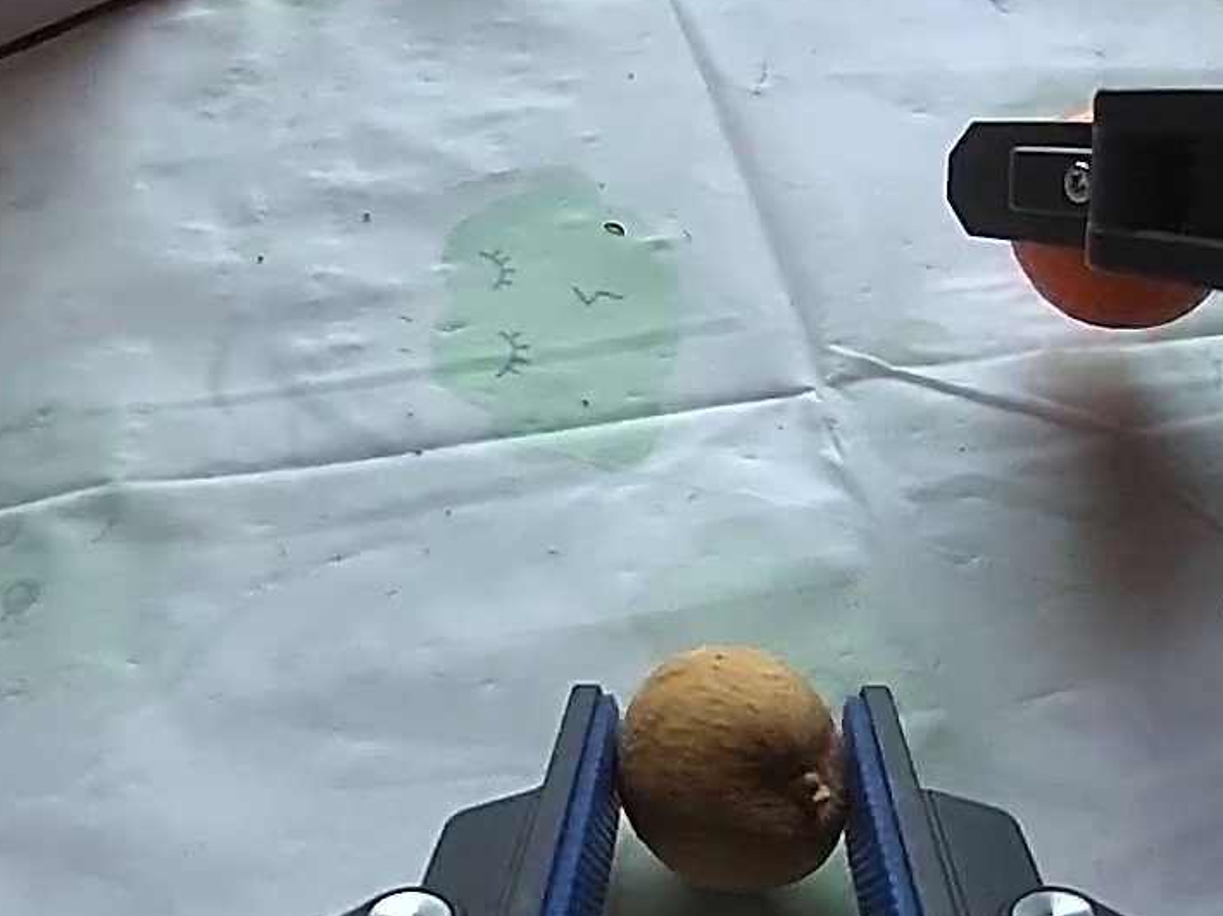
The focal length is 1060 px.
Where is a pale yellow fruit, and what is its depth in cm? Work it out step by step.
Location: (728, 746)
Opposite edges: (732, 647), (732, 890)
Span in the image = 890 − 647 = 243 px
Actual span ≈ 2.7 cm
Distance from the camera = focal length × actual span / span in the image = 1060 × 2.7 / 243 = 11.8 cm
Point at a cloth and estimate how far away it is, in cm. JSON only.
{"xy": [133, 489], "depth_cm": 15.0}
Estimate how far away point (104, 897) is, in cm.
11.1
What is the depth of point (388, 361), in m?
0.171
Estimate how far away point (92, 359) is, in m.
0.166
